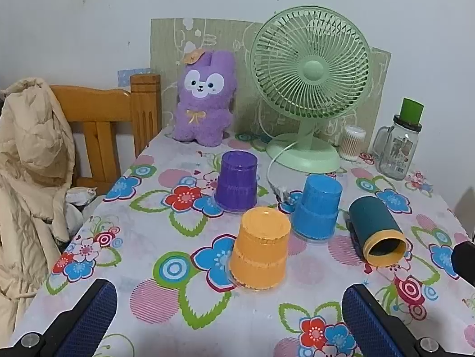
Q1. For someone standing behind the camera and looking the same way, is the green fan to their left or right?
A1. right

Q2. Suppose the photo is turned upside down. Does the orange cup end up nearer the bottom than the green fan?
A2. no

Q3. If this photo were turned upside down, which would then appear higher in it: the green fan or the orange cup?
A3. the orange cup

